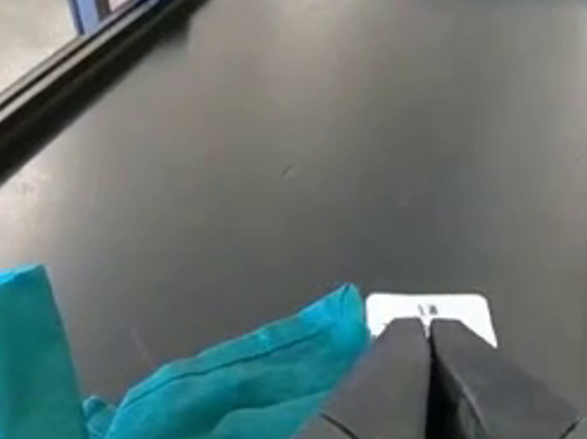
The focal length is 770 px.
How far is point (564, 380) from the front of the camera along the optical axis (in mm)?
280

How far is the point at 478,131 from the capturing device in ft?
1.357

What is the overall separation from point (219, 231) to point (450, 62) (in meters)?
0.199

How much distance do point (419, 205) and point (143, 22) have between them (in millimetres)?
268

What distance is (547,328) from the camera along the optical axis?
29.9 cm

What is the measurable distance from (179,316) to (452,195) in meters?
0.143

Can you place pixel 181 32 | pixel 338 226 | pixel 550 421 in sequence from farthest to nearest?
pixel 181 32, pixel 338 226, pixel 550 421

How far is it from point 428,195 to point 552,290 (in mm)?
84

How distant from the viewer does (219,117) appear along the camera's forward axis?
17.74 inches

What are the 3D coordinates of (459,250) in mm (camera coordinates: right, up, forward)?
(75, -14, 341)

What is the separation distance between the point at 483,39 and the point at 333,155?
0.519 feet

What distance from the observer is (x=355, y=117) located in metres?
0.437

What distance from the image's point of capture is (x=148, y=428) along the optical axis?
10.13 inches

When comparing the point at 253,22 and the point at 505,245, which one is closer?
the point at 505,245

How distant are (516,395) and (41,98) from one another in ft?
1.409

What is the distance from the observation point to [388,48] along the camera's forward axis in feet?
1.632

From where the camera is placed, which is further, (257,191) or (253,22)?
(253,22)

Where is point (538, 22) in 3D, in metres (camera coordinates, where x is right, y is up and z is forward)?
(0.165, 0.133, 0.506)

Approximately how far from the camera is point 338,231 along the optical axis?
1.183 ft

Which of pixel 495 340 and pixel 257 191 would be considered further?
pixel 257 191

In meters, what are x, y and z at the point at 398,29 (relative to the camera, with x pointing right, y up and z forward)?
(0.072, 0.129, 0.518)

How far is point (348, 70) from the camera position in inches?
18.89

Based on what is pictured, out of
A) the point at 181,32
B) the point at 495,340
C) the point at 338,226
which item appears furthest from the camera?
the point at 181,32
